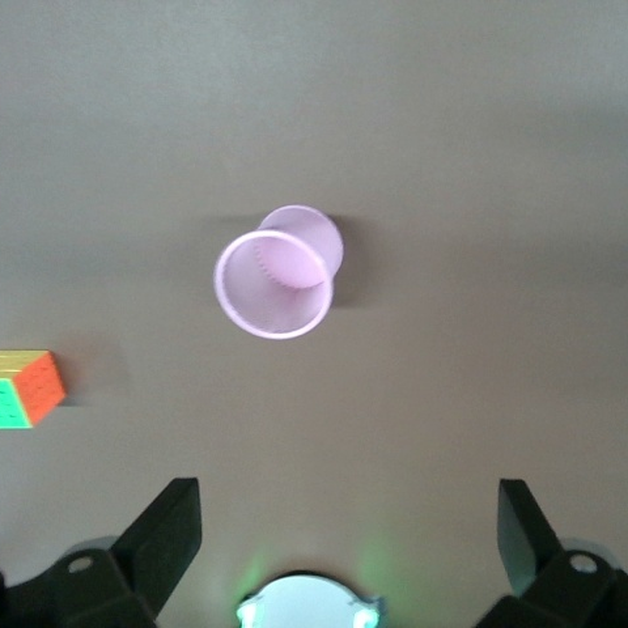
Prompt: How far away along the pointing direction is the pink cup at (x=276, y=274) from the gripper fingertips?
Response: Close to 323 mm.

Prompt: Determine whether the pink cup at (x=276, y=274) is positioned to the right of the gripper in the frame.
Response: Nope.

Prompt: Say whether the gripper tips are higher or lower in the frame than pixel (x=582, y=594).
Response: In the frame, the gripper tips appear higher than pixel (x=582, y=594).

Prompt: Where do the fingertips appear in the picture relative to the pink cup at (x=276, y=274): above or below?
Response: The fingertips appear below the pink cup at (x=276, y=274) in the picture.

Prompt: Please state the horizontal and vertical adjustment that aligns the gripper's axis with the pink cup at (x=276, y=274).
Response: Move 90 mm left and 77 mm up.

